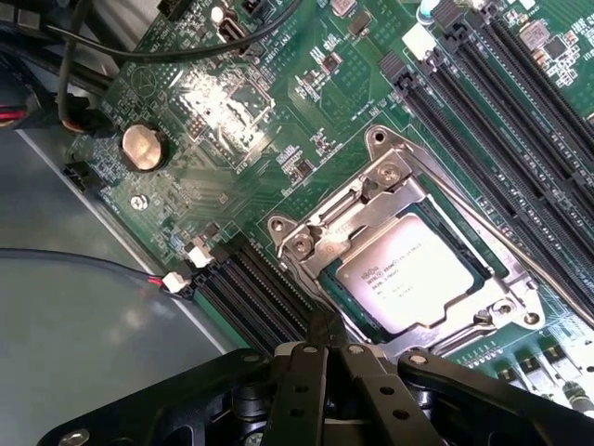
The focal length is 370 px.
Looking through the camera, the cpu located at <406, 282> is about 147 mm away.
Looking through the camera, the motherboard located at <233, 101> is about 152 mm away.
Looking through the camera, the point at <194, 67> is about 152 mm away.
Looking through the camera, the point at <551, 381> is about 149 mm away.
